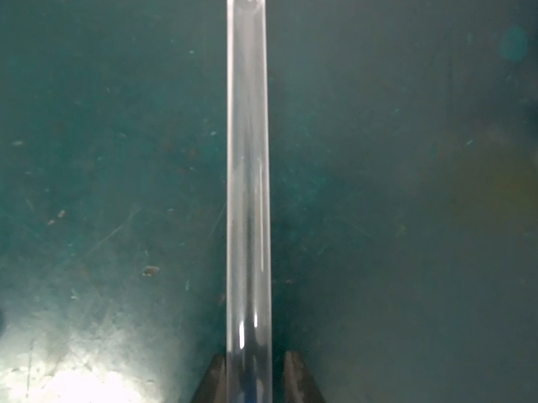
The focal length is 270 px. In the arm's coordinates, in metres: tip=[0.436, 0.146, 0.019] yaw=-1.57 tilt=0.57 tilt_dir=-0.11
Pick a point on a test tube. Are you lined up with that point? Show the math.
Test tube: pixel (250, 371)
Going straight down, the gripper lands at: (254, 368)
Offset right in the picture ~ -0.001 m
Offset up in the picture ~ -0.001 m
Picture right, in the arm's axes = (cos(yaw), sin(yaw)) = (cos(-1.57), sin(-1.57)) = (0.001, -1.000)
Picture up, in the arm's axes = (-sin(yaw), cos(yaw)) = (1.000, 0.001)
Move = offset right * picture right + offset up * picture up = -0.001 * (0.001, -1.000) + (-0.001) * (1.000, 0.001) = (-0.001, 0.001) m
Target = tip + move = (0.436, 0.146) + (-0.001, 0.001) = (0.435, 0.147) m
Distance to move = sqrt((-0.001)**2 + 0.001**2) = 0.001 m
Lined up (within 0.02 m)? 0.001 < 0.02, so yes
